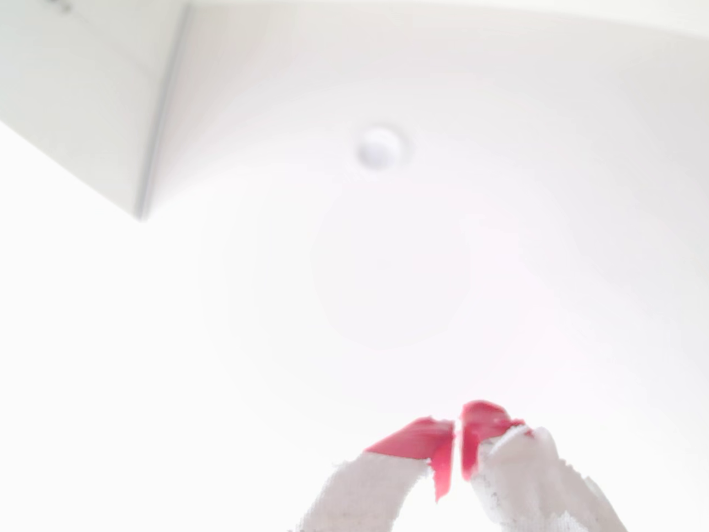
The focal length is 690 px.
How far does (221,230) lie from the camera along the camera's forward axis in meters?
0.391

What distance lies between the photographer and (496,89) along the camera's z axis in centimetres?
38.2

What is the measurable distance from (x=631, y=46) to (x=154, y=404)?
36.8cm

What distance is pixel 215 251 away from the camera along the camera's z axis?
39.1 centimetres

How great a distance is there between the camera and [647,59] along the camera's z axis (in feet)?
1.229

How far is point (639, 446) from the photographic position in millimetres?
347

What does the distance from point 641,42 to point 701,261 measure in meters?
0.144

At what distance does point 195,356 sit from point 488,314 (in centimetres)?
17.0

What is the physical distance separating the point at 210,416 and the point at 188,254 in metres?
0.096

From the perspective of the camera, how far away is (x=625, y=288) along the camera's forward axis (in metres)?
0.358

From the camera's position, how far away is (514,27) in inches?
15.25

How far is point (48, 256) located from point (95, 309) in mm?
54

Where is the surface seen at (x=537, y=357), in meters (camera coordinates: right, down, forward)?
(0.100, 0.050, 0.361)

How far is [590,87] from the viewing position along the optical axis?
0.376 metres

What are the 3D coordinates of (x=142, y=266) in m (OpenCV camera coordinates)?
(-0.130, 0.000, 0.397)

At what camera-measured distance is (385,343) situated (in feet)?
1.219

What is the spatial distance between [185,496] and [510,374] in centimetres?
20.5

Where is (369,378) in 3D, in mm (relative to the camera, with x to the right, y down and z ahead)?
(8, 62, 371)
